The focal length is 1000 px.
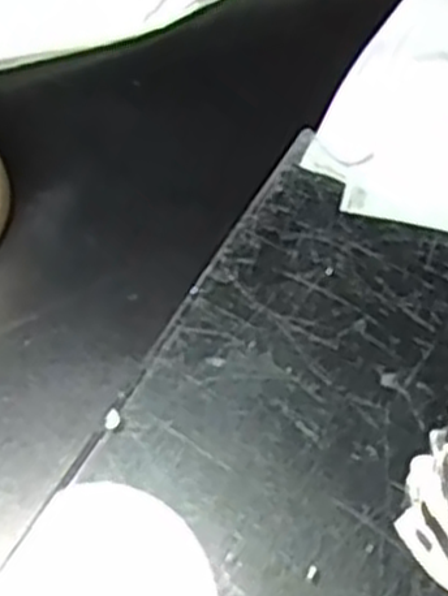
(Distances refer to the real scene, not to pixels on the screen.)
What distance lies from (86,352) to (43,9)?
10.7 centimetres

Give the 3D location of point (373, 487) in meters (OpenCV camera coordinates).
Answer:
(0.032, 0.041, 0.219)

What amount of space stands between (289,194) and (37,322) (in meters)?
0.070

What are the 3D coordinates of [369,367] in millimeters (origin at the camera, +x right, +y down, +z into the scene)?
(34, 16, 233)

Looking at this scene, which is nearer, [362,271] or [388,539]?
[388,539]

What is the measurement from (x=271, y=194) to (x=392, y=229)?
0.032 metres

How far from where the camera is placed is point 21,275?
251mm

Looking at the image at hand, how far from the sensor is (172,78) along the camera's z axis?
0.278 m

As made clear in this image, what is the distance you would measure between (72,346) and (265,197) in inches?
2.37

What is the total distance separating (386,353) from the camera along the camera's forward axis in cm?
23.4

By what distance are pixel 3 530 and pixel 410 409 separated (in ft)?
0.305

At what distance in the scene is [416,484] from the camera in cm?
21.9

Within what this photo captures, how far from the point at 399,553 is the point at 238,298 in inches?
2.69

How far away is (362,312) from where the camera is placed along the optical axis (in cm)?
23.8

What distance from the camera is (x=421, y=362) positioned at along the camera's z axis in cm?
23.2

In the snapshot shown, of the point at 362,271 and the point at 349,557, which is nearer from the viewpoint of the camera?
the point at 349,557

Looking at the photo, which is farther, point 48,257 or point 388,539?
point 48,257

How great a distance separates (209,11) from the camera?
285 mm

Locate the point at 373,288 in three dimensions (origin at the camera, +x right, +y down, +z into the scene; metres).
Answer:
(0.036, -0.002, 0.241)

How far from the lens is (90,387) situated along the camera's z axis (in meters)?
0.236

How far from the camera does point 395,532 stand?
21.5 centimetres
